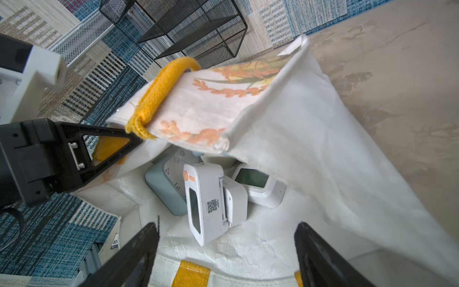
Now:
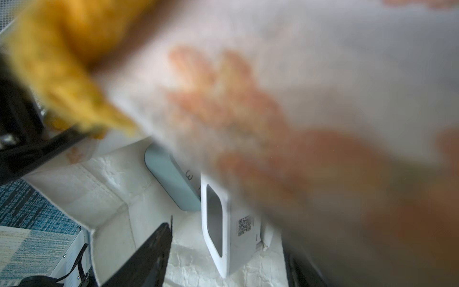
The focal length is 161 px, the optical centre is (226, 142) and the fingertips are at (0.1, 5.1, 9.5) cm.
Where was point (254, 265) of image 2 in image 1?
[225, 239]
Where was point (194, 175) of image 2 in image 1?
[181, 186]
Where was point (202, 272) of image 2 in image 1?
[189, 247]
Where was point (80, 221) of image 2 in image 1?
[111, 213]
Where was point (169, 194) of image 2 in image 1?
[163, 202]
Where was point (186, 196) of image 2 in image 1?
[175, 200]
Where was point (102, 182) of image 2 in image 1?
[121, 193]
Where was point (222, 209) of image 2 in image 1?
[197, 197]
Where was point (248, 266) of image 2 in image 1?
[221, 240]
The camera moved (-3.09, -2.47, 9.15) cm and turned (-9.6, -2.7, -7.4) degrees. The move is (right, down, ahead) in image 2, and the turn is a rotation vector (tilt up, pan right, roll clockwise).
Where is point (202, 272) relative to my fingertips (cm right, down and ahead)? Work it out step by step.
In image 1: (189, 247)
Lens distortion: small
Corrected for the turn = (189, 247) rotated by (9.6, 2.7, 7.4) degrees = (189, 207)
Disparity in y = 207 - 272 = -65 px
Pixels from centre = 207 - 142 = 65 px
Depth = (focal length * move down - pixels from centre * move ahead) / disparity = (161 * (-2.47) - 65 * 9.15) / (-65) = (-397.67 - 594.75) / (-65) = -992.42 / (-65) = 15.3 cm
Right of the camera ~ -2.3 cm
Down from the camera ~ 11.6 cm
Offset = (right, down, depth) - fingertips = (-2.3, 11.6, 15.3) - (0.1, 5.1, 9.5) = (-2.4, 6.5, 5.8) cm
Between the fingers? no
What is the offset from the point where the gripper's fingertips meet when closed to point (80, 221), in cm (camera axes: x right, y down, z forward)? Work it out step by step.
In image 1: (111, 213)
Lens distortion: small
Corrected for the turn = (111, 213) rotated by (9.6, 2.7, 7.4) degrees = (121, 168)
Disparity in y = 168 - 221 = -53 px
Pixels from centre = 168 - 142 = 26 px
Depth = (focal length * move down - pixels from centre * move ahead) / disparity = (161 * (-2.47) - 26 * 9.15) / (-53) = (-397.67 - 237.9) / (-53) = -635.57 / (-53) = 12.0 cm
Right of the camera ~ -10.9 cm
Down from the camera ~ 5.6 cm
Offset = (right, down, depth) - fingertips = (-10.9, 5.6, 12.0) - (0.1, 5.1, 9.5) = (-11.0, 0.5, 2.5) cm
Between the fingers? no
